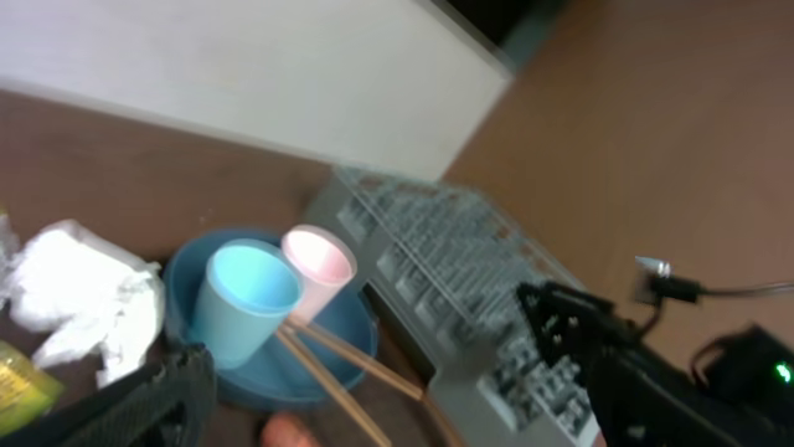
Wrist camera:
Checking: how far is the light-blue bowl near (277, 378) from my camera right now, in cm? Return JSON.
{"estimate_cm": 35.9}
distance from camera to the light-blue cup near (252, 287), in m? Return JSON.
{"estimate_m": 0.352}
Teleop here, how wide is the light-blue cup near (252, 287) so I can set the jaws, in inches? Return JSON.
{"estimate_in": 3.7}
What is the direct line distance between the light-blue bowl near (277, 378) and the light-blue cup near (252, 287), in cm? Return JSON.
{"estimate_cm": 8.5}
